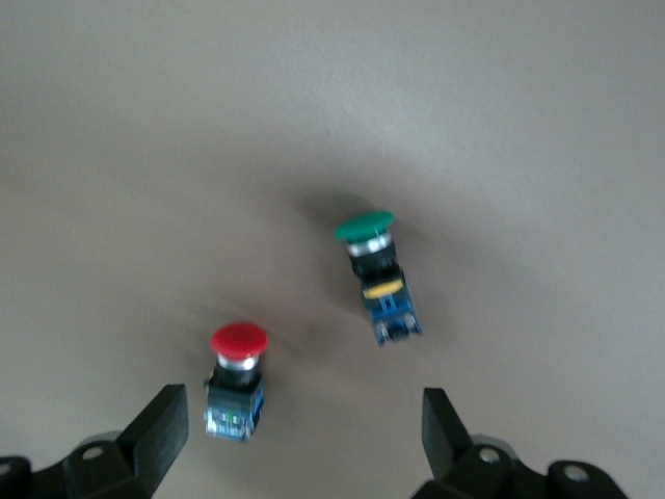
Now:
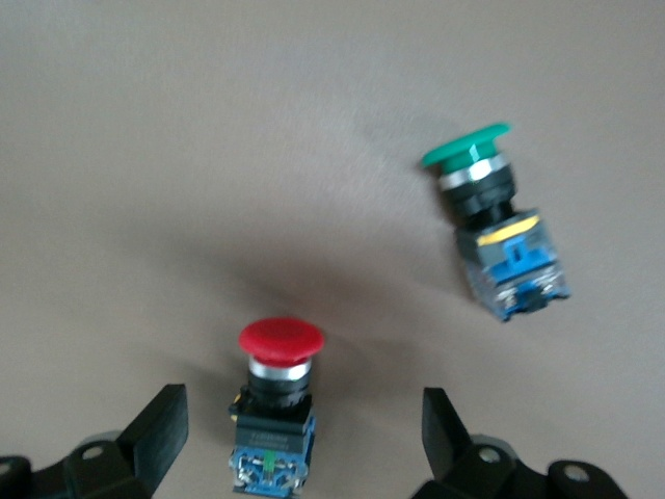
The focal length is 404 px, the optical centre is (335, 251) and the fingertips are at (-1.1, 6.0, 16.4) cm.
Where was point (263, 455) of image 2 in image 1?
[225, 413]
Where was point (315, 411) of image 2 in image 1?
[261, 384]
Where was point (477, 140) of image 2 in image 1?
[373, 226]
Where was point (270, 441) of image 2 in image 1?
[230, 405]
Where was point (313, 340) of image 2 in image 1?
[260, 342]
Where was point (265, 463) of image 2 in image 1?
[227, 418]
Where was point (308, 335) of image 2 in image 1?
[256, 338]
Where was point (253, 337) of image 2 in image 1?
[219, 340]
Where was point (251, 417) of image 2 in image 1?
[218, 389]
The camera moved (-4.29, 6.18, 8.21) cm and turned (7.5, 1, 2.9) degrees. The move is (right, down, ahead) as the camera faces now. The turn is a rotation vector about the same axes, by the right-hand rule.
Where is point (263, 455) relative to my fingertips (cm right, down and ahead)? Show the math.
Same point in image 1: (225, 413)
Lens distortion: small
Without the rotation = (225, 413) rotated by (-7.5, -1, -2.9) degrees = (220, 485)
Disparity in x = 220 - 263 = -43 px
Pixels from centre = 220 - 335 = -115 px
Depth = (focal length * move right - pixels from centre * move ahead) / disparity = (404 * (-4.29) - (-115) * 8.21) / (-43) = (-1733.16 - (-944.15)) / (-43) = -789.01 / (-43) = 18.3 cm
Right of the camera ~ -3.3 cm
Down from the camera ~ 9.4 cm
From the fingertips = (right, down, depth) - fingertips = (-3.3, 9.4, 18.3) - (-1.1, 6.0, 16.4) = (-2.2, 3.4, 1.9) cm
Between the fingers? no
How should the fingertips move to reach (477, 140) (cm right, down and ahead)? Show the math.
Same point in image 1: (373, 226)
Lens distortion: small
Without the rotation = (373, 226) rotated by (-7.5, -1, -2.9) degrees = (366, 277)
Disparity in y = 277 - 140 = 137 px
Pixels from centre = 277 - 251 = 26 px
Depth = (focal length * move down - pixels from centre * move ahead) / disparity = (404 * 6.18 - 26 * 8.21) / 137 = (2496.72 - 213.46) / 137 = 2283.26 / 137 = 16.7 cm
Right of the camera = (x - centre x) * depth / focal length = (477 - 335) * 16.7 / 404 = 5.9 cm
Down from the camera = (y - centre y) * depth / focal length = (140 - 251) * 16.7 / 404 = -4.6 cm
From the fingertips = (right, down, depth) - fingertips = (5.9, -4.6, 16.7) - (-1.1, 6.0, 16.4) = (7.0, -10.6, 0.3) cm
Between the fingers? no
